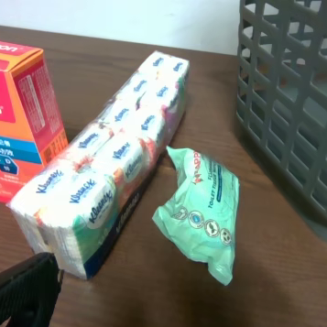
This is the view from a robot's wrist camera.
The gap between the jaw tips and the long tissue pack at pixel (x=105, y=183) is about 0.149m.
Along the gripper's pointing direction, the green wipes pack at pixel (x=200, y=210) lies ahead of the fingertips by 0.123m.
